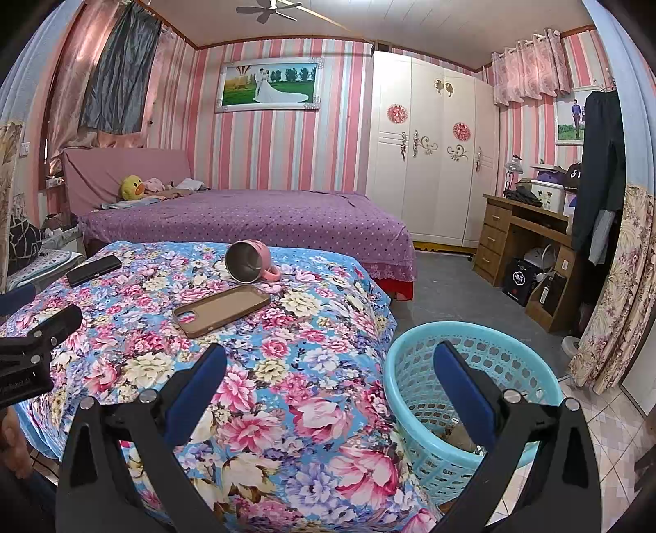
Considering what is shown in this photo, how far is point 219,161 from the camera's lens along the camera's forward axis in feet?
9.174

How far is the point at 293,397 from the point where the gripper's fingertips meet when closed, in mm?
133

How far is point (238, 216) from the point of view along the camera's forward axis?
1.163 metres

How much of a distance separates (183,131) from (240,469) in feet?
11.987

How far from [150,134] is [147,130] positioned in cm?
24.9

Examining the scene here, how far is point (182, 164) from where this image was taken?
260.2 cm

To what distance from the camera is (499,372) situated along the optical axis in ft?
1.018

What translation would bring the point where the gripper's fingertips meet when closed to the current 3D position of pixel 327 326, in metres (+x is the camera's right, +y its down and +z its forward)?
(-0.002, 0.042, 0.212)

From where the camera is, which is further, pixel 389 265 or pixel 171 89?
pixel 171 89

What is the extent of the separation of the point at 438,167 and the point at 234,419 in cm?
273.5

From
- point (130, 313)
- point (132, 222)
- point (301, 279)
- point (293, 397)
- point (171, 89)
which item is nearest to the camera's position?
point (293, 397)

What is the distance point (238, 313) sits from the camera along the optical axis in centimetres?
33.7

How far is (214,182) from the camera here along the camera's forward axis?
113.75 inches

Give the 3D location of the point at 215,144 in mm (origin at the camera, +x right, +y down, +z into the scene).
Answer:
(-1441, -1593, 2703)

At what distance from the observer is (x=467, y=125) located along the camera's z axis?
2.142 m

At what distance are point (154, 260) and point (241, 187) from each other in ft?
8.926

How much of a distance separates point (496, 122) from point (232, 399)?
3.363 m

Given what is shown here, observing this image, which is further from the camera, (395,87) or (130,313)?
(395,87)

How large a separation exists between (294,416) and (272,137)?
10.278ft

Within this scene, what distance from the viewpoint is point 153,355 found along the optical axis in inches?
9.45

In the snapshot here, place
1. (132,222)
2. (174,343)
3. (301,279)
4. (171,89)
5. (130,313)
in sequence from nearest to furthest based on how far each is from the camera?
(174,343)
(130,313)
(301,279)
(132,222)
(171,89)

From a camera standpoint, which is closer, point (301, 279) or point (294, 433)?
point (294, 433)

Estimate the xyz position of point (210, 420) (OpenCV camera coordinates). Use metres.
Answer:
(-0.108, 0.139, 0.183)

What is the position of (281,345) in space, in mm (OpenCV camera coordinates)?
(-57, 91, 291)

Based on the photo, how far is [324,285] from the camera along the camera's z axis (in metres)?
0.443

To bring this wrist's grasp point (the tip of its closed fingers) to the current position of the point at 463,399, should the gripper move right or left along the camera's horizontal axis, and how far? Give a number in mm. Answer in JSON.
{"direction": "right", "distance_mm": 50}

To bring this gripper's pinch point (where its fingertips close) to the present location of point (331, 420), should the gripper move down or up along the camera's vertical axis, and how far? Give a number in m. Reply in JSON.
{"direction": "down", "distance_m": 0.099}
